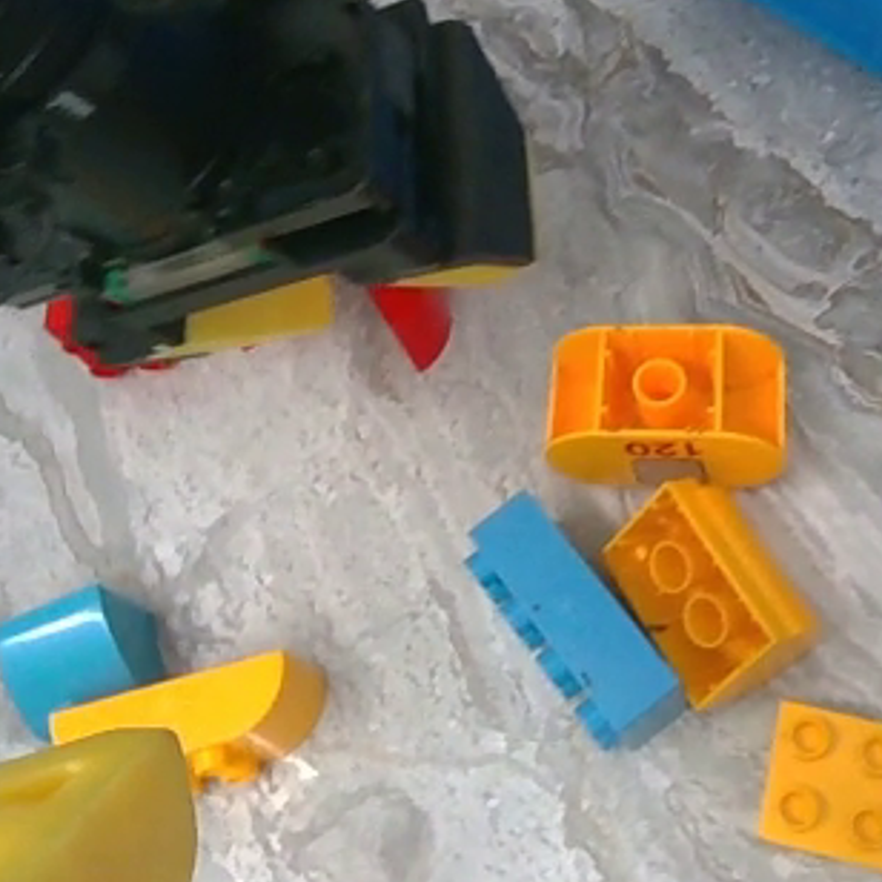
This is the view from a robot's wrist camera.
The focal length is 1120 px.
In the real world, the longest dimension of the blue lego at x=571, y=619 is about 6.6 cm.
In the real scene, the blue lego at x=571, y=619 and the orange lego at x=703, y=588 are separated by 3.4 cm, point to point.
The physical width of the blue lego at x=571, y=619 comes out to 2.3 cm.
The picture puts the blue lego at x=571, y=619 at a depth of 27.2 cm.
Measured from the camera, the orange lego at x=703, y=588 is 27.7 cm away.
